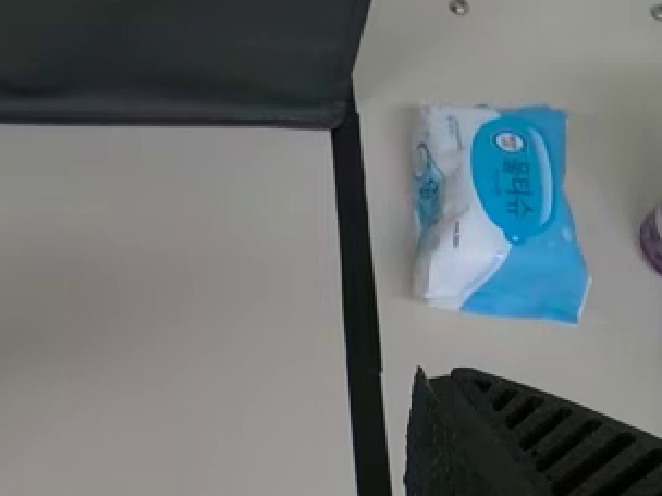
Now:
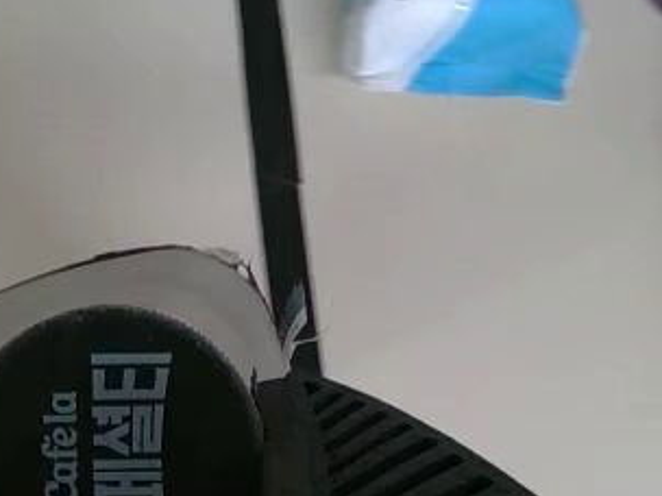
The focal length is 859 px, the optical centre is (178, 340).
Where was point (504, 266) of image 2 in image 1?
hidden
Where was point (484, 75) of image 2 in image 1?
[518, 304]
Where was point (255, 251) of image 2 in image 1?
[346, 417]
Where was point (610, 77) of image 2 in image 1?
[619, 315]
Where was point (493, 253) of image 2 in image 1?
hidden
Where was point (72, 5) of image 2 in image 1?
[224, 240]
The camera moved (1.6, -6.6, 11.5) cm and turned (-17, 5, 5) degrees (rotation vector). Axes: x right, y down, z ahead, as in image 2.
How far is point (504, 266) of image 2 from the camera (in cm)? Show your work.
In image 1: hidden, so can't triangulate
Depth ~ 35.0 cm
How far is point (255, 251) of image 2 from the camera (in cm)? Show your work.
In image 1: (346, 417)
Lens distortion: small
Without the rotation = (346, 417) rotated by (17, -5, -5) degrees = (266, 148)
Disparity in y = 148 - 251 = -103 px
Pixels from centre = 148 - 340 = -192 px
Depth = (focal length * move down - pixels from centre * move ahead) / disparity = (859 * (-6.6) - (-192) * 11.5) / (-103) = (-5669.4 - (-2208)) / (-103) = -3461.4 / (-103) = 33.6 cm
